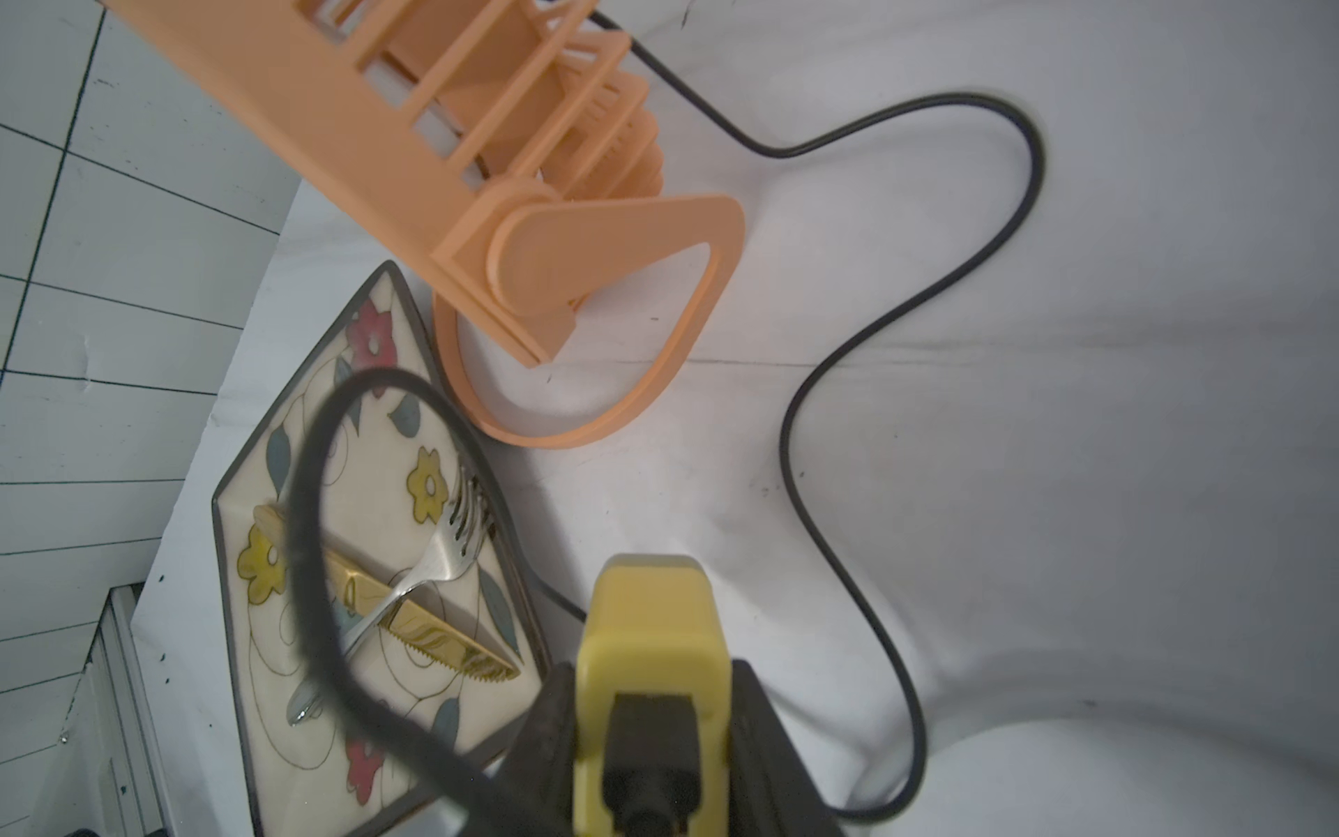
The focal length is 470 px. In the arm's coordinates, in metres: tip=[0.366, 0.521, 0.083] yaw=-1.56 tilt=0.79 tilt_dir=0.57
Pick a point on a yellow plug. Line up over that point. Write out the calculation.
Yellow plug: at (653, 639)
Spot straight below the gripper: (748, 627)
Offset right in the picture ≈ 0.010 m (measured in the arm's xy plane; from this camera angle, the point appears left of the landing spot)
Offset up in the picture ≈ 0.014 m (measured in the arm's xy plane; from this camera angle, the point appears below the landing spot)
Picture right, in the arm's axes = (cos(yaw), sin(yaw)) = (cos(-1.56), sin(-1.56)) = (0.011, -1.000)
Picture up, in the arm's axes = (-sin(yaw), cos(yaw)) = (1.000, 0.011)
Move = offset right × picture right + offset up × picture up = 0.010 × (0.011, -1.000) + 0.014 × (1.000, 0.011) = (0.014, -0.010) m
Goal = tip + move = (0.366, 0.521) + (0.014, -0.010) = (0.380, 0.511) m
Length of the move = √(0.014² + (-0.010)²) = 0.017 m
Lined up to begin with (within 0.02 m)? 0.017 < 0.02, so yes
